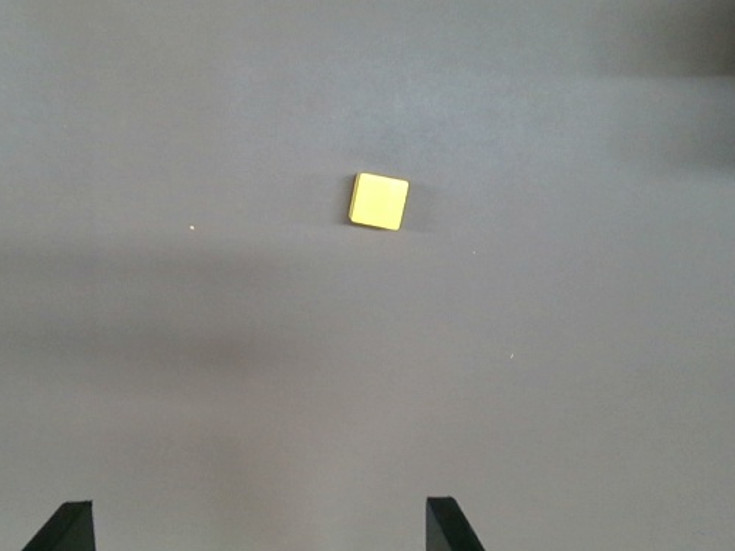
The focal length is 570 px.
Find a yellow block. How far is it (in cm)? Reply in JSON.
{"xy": [379, 196], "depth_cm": 56.4}
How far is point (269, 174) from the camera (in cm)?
60.6
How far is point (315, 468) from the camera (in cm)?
68.0
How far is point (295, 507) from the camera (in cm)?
69.3
